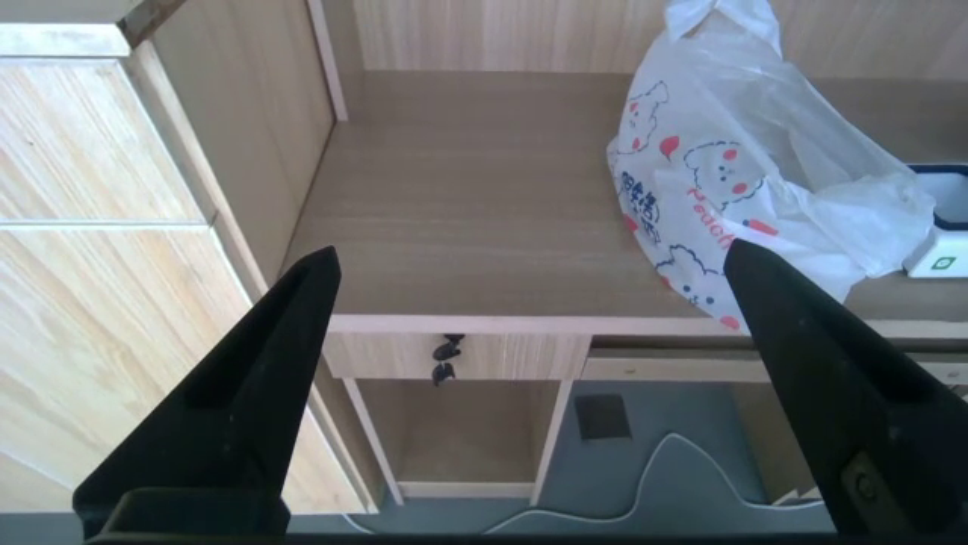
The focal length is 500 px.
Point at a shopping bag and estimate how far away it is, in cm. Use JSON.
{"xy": [758, 167], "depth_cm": 38.2}
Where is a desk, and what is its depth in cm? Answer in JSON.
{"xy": [452, 212], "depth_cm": 54.1}
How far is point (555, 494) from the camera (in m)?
1.02
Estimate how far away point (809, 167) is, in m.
0.53
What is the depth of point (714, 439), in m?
1.08
